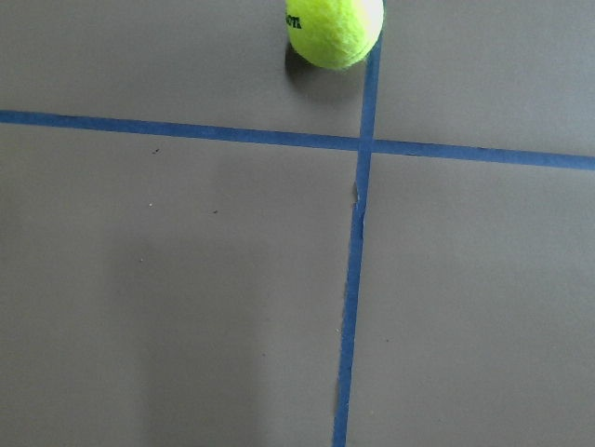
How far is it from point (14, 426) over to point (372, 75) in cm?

38.6 centimetres

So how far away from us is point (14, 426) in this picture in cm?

33.1 centimetres

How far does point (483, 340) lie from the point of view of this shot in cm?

32.7 centimetres

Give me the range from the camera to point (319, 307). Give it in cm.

32.8 centimetres

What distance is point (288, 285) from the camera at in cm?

32.8 centimetres

